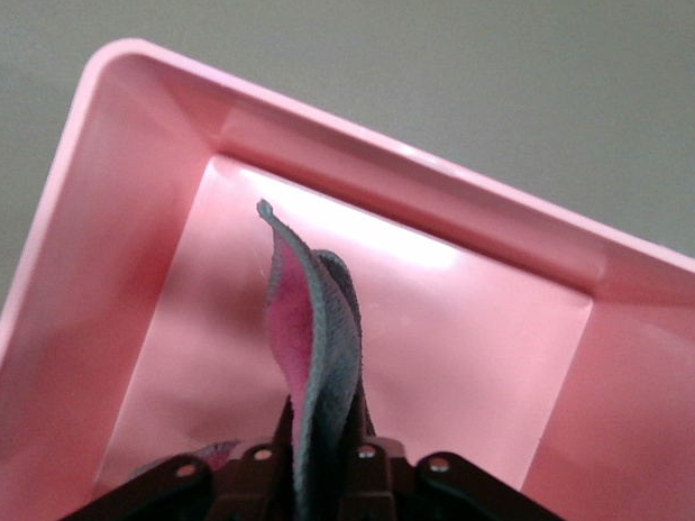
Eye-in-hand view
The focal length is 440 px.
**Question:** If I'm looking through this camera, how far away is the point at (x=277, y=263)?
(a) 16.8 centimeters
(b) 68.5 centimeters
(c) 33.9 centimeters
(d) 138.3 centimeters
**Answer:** a

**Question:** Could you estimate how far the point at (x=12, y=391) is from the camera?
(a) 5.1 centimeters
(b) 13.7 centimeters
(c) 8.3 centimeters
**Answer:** b

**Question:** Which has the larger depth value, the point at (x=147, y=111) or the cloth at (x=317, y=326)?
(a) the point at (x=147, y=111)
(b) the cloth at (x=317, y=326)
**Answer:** a

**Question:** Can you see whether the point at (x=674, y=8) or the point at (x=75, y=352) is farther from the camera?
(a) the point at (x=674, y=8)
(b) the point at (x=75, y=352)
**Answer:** a

